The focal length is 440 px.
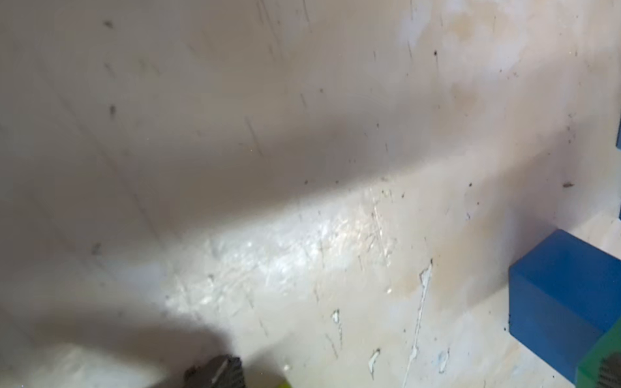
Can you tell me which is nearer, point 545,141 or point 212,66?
point 212,66

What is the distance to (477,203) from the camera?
0.13 meters

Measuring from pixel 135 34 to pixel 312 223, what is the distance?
0.05 metres

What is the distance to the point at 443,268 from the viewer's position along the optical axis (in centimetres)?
13.4

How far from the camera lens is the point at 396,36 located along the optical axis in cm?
9.8

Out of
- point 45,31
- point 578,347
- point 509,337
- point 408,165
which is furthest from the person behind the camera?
point 509,337

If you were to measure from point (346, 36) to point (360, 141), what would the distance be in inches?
0.92

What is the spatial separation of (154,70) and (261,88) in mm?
18

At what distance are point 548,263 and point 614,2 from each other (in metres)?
0.09

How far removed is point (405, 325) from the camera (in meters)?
0.13

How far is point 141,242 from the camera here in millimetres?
89

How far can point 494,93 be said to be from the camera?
119mm

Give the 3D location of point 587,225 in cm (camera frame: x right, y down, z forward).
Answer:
(12.1, 1.4, 17.4)

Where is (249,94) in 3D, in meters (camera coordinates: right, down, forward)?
(-0.011, -0.018, 0.088)

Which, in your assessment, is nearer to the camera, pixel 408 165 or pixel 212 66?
pixel 212 66

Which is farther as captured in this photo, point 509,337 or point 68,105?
point 509,337

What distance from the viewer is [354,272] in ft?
0.38

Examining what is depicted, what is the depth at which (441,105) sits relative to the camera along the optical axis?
0.11m

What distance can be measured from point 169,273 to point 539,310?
12.3 cm

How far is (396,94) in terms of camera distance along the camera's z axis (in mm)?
103

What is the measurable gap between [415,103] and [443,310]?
0.225ft

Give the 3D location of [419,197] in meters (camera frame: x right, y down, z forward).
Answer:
(0.031, 0.001, 0.119)

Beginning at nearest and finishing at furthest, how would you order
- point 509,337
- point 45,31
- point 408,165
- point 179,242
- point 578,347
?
point 45,31 → point 179,242 → point 408,165 → point 578,347 → point 509,337
